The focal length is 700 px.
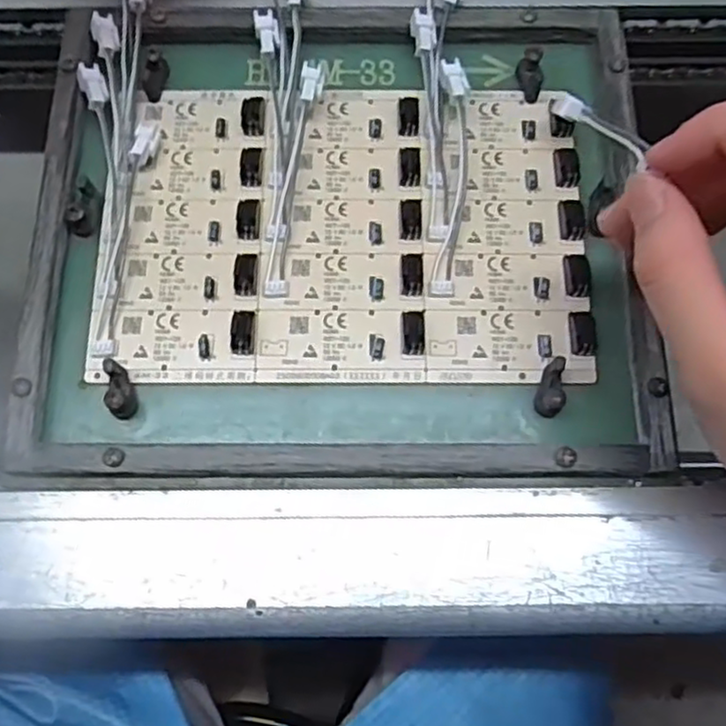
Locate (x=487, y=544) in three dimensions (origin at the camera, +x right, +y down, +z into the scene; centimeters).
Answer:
(4.3, 6.3, 24.2)

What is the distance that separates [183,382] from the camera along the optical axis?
0.879ft

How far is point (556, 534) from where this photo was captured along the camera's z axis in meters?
0.24

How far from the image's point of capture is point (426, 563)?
0.24 m

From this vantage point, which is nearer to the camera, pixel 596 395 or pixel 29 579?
pixel 29 579

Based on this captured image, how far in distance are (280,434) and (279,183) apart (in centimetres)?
10.4

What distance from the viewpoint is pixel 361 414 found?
26.2cm

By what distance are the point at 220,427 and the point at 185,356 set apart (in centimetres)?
3.1

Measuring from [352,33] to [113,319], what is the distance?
160 millimetres

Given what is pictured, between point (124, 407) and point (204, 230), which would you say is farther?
point (204, 230)

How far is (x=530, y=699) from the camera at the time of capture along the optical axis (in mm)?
429

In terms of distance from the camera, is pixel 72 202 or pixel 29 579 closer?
pixel 29 579

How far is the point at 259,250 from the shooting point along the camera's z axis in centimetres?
28.1

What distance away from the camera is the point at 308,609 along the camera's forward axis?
235 mm

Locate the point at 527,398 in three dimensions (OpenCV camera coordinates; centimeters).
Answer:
(6.3, 1.3, 26.6)

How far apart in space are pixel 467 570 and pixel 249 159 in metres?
0.18

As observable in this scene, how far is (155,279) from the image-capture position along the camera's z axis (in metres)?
0.28

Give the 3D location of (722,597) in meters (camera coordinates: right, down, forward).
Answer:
(0.121, 0.079, 0.236)

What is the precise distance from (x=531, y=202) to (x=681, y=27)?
4.63 inches

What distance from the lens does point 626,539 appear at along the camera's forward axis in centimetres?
24.2

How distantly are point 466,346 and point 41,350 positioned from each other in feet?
0.53
